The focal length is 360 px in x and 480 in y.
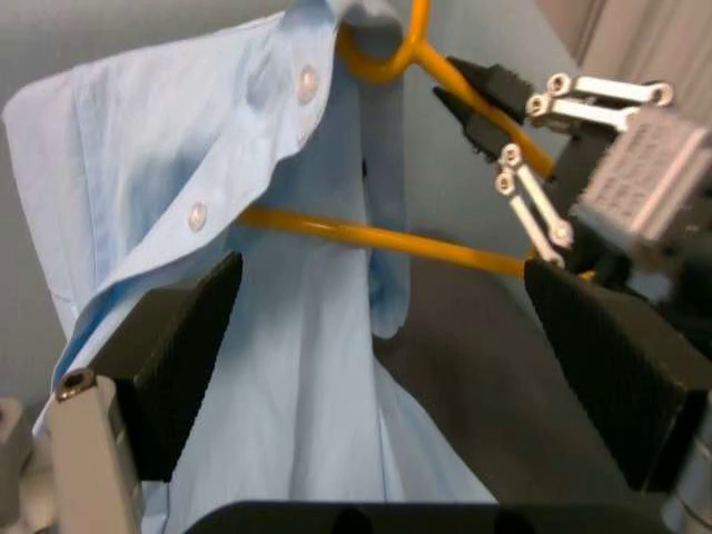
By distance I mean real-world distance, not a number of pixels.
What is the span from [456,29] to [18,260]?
0.637 m

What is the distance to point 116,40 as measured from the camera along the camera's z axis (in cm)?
40.0

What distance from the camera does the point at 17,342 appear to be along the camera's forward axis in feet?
1.572

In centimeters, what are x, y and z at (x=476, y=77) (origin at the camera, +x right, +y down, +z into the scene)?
(7.8, -8.9, 22.1)

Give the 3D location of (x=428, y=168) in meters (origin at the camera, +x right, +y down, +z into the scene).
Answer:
(0.143, -0.139, 0.659)

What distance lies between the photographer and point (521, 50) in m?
0.493

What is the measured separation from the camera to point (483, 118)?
22.4 centimetres

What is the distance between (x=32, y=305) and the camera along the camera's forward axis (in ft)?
1.537

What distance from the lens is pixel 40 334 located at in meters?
0.489

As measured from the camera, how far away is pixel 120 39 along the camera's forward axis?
401mm

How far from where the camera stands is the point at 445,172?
2.152 ft

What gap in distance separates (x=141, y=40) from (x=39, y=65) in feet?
0.333

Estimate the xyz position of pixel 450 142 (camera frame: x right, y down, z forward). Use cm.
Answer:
(17.4, -16.7, 63.0)

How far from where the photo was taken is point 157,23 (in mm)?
411
